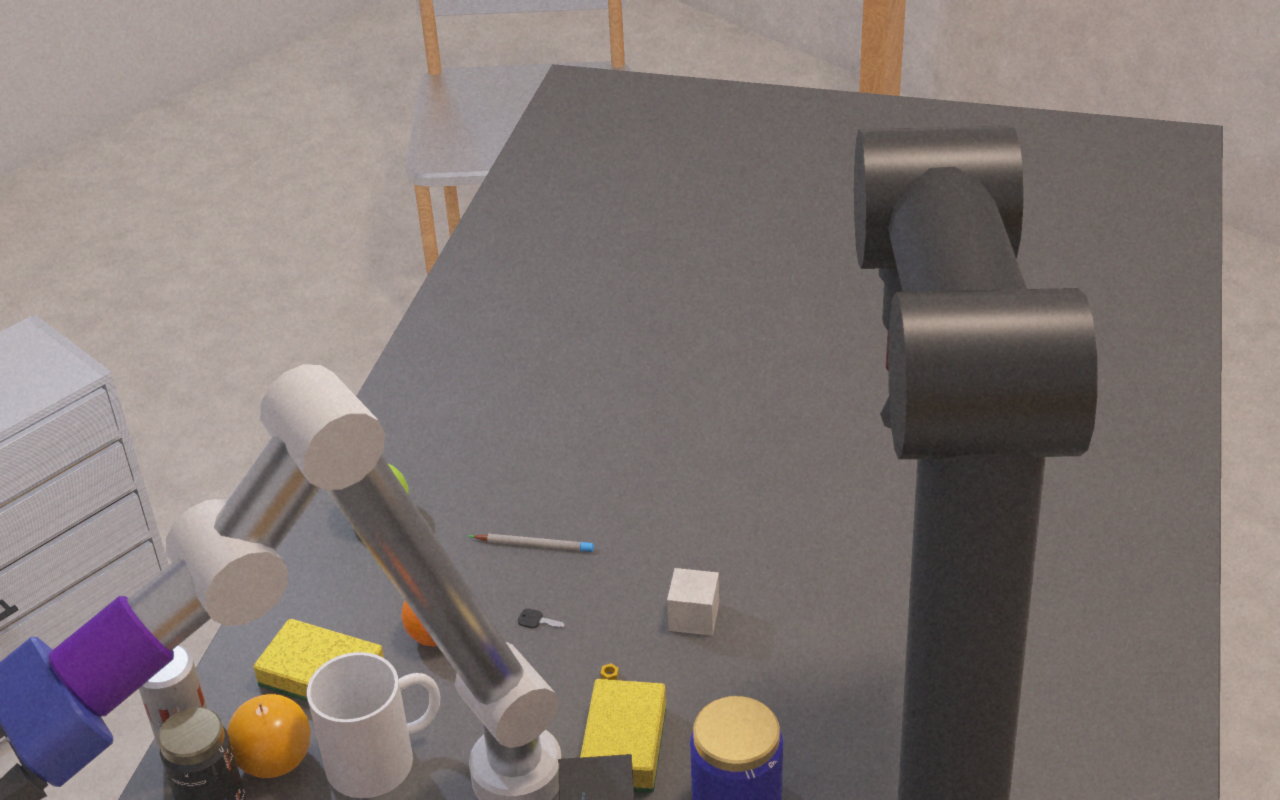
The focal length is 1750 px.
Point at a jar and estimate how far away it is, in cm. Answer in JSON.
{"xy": [199, 757], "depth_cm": 153.6}
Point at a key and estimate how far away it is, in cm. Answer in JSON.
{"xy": [536, 619], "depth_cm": 178.3}
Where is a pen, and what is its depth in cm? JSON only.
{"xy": [536, 542], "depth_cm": 186.2}
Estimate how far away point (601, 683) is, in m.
1.67
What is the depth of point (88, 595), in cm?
287.0
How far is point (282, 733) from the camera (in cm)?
160.6
